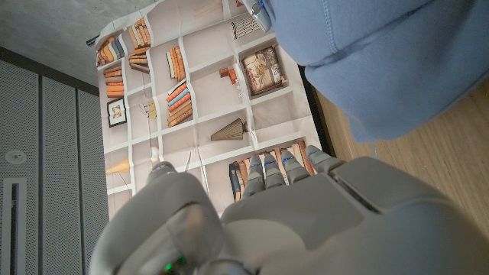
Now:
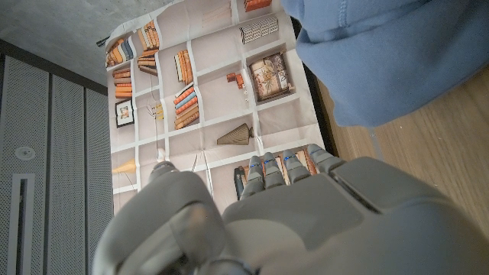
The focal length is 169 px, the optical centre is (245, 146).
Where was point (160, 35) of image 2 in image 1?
[151, 32]
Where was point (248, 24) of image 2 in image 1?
[239, 19]
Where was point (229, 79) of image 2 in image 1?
[222, 75]
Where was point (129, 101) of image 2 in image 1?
[121, 100]
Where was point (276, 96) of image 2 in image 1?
[269, 90]
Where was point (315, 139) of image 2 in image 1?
[309, 131]
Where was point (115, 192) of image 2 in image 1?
[109, 192]
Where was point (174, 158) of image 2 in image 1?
[168, 156]
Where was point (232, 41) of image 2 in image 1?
[224, 36]
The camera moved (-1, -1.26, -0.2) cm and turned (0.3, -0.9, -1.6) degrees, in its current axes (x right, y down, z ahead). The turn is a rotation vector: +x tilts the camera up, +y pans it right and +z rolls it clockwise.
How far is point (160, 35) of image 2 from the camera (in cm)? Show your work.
In image 1: (151, 32)
Lens distortion: small, but non-square pixels can throw off triangulation
Depth by eye: about 75.5 cm
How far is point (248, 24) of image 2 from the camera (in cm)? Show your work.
In image 1: (239, 19)
Lens distortion: small, but non-square pixels can throw off triangulation
Depth by eye: about 62.9 cm
